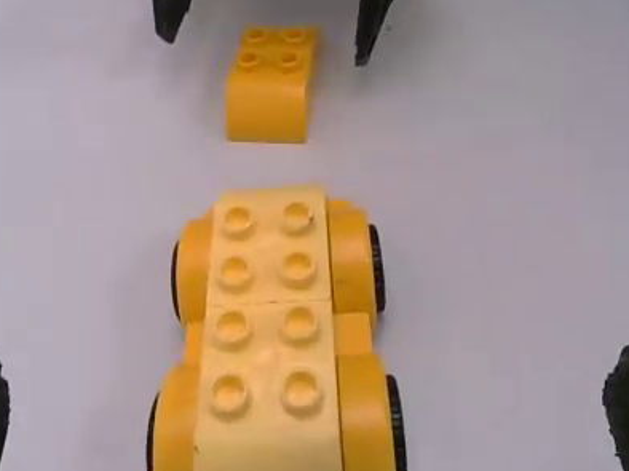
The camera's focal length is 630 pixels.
What advance is still needed to bring the fingertips level with the orange-yellow block?
[a] 16 centimetres
[b] 35 centimetres
[c] 72 centimetres
[d] 152 centimetres
Answer: a
The orange-yellow block sits on which side of the fingers, left or right?
[a] left
[b] right
Answer: a
